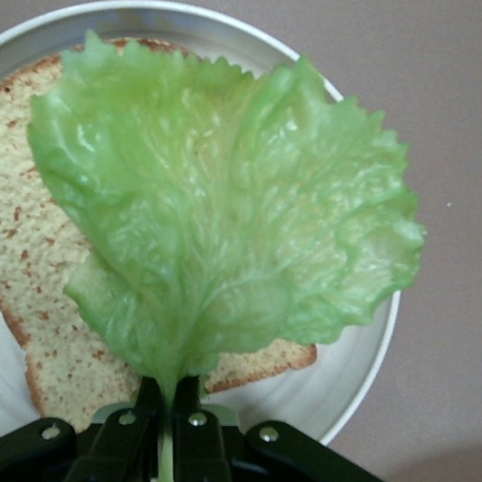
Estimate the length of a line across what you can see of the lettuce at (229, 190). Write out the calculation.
True size ≈ 9.1 cm
Edge pixels: (79, 228), (405, 147)
Size in the image = √((405 − 79)² + (228 − 147)²) = 336 px
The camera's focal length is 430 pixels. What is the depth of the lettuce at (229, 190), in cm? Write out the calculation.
Depth = focal length × true size ÷ size in the image = 430 × 9.1 ÷ 336 = 11.6 cm
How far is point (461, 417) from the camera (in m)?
0.203
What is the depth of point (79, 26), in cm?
15.7
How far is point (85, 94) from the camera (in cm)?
11.3
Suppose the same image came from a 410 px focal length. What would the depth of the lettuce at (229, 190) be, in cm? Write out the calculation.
Depth = focal length × true size ÷ size in the image = 410 × 9.1 ÷ 336 = 11.1 cm
